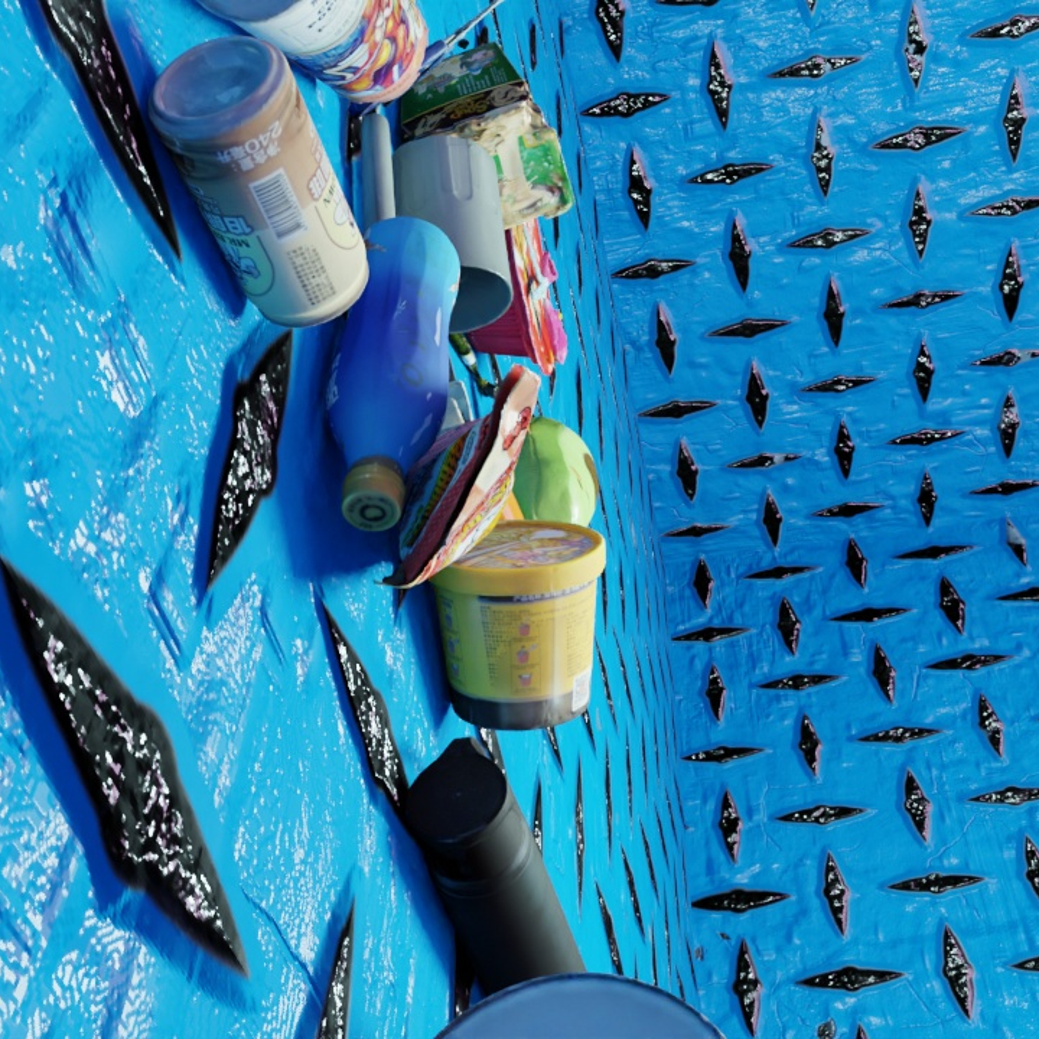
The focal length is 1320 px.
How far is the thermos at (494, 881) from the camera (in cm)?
81.3
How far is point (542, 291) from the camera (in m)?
1.125
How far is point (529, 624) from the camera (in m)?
0.811
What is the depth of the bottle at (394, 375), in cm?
71.5
